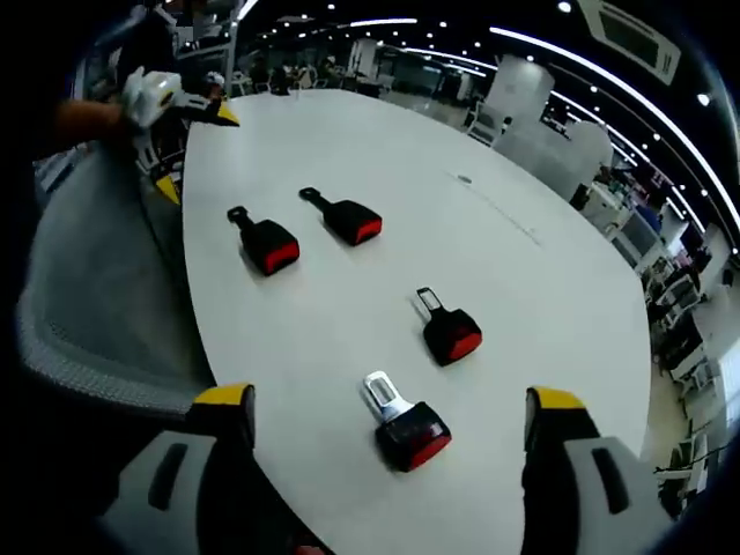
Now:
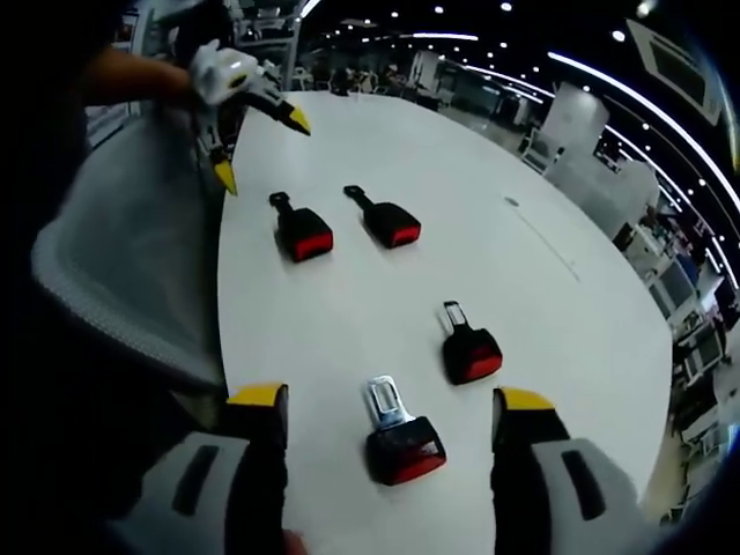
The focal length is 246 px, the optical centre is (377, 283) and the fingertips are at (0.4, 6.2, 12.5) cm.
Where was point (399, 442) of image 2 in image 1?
[407, 432]
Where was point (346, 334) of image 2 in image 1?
[329, 336]
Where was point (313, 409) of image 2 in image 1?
[313, 411]
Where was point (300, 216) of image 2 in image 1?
[262, 229]
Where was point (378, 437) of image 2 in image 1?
[386, 430]
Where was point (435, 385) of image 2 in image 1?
[424, 369]
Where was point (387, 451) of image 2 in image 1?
[399, 442]
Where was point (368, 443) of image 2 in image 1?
[377, 437]
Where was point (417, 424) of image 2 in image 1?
[419, 411]
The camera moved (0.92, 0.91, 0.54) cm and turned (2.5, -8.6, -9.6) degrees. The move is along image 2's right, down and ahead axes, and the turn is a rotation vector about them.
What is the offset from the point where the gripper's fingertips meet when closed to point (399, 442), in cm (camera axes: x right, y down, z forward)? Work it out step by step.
In image 1: (407, 432)
Lens distortion: too large to triangulate
Depth ≈ 14.3 cm
Right of the camera ≈ 1.5 cm
Down from the camera ≈ 11.0 cm
From the fingertips = (right, down, depth) - fingertips = (1.5, 11.0, 14.3) - (0.4, 6.2, 12.5) = (1.1, 4.8, 1.8) cm
Between the fingers? no
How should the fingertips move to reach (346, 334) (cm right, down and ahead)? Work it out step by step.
In image 1: (329, 336)
Lens distortion: too large to triangulate
Depth ≈ 22.2 cm
Right of the camera = (x - centre x) × depth / focal length = (346 - 377) × 22.2 / 246 = -2.8 cm
Down from the camera = (y - centre y) × depth / focal length = (334 - 283) × 22.2 / 246 = 4.6 cm
From the fingertips = (right, down, depth) - fingertips = (-2.8, 4.6, 22.2) - (0.4, 6.2, 12.5) = (-3.2, -1.6, 9.7) cm
Between the fingers? no
